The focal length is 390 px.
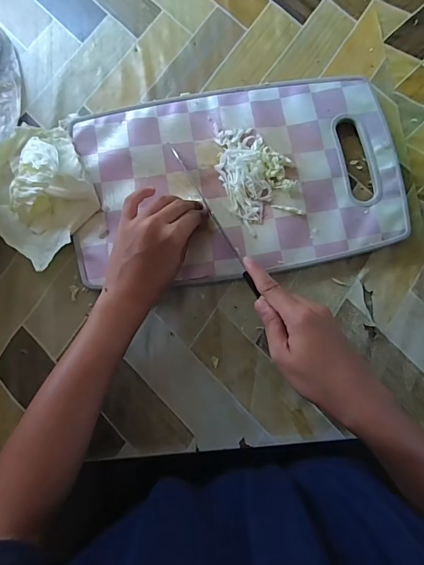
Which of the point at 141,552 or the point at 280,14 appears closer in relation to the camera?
the point at 141,552

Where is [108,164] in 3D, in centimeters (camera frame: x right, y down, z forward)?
(-11.5, -13.1, 43.1)

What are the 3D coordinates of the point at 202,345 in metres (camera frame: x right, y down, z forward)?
(-0.010, 0.065, 0.404)

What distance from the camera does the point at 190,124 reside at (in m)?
0.445

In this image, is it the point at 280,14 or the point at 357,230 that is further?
the point at 280,14

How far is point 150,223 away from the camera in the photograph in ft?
1.149

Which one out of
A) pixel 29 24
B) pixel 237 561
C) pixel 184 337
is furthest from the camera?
pixel 29 24

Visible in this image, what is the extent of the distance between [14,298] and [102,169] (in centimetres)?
16.8

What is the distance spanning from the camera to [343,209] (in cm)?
42.0

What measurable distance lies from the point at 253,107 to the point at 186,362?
11.63 inches

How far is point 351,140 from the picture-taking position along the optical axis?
1.471ft

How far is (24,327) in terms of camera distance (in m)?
0.408

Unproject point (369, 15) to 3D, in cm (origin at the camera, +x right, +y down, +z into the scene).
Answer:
(19.4, -32.9, 48.1)

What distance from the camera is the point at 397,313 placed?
1.351 ft

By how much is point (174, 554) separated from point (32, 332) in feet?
0.881

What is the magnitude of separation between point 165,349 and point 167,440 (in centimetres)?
8.8

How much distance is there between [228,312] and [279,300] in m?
0.083

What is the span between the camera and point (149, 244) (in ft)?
1.144

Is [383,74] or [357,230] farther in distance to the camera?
[383,74]

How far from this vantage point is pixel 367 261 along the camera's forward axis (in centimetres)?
41.9

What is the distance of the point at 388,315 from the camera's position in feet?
1.346

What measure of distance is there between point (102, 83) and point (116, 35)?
2.72 inches

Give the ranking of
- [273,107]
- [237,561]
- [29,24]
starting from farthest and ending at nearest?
1. [29,24]
2. [273,107]
3. [237,561]
